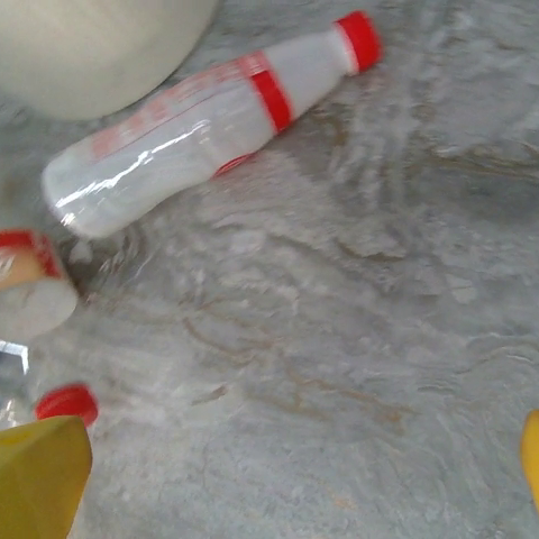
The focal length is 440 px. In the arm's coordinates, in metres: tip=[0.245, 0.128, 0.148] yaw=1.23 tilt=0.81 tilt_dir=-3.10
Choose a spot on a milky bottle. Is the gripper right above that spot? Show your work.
Milky bottle: at (188, 129)
Going straight down, the gripper lands at: (406, 416)
Gap right in the image ≈ -0.094 m
Gap up in the image ≈ 0.149 m
Image right, in the arm's axes = (cos(yaw), sin(yaw)) = (cos(1.23), sin(1.23)) = (0.334, 0.942)
Image up, in the arm's axes = (-sin(yaw), cos(yaw)) = (-0.942, 0.334)
Move = gap right · image right + gap up · image up = -0.094 · (0.334, 0.942) + 0.149 · (-0.942, 0.334) = (-0.172, -0.039) m
New position = tip + move = (0.245, 0.128) + (-0.172, -0.039) = (0.073, 0.089) m
Distance to move = √((-0.172)² + (-0.039)²) = 0.176 m
Lined up (within 0.02 m)? 0.176 ≥ 0.02, so no
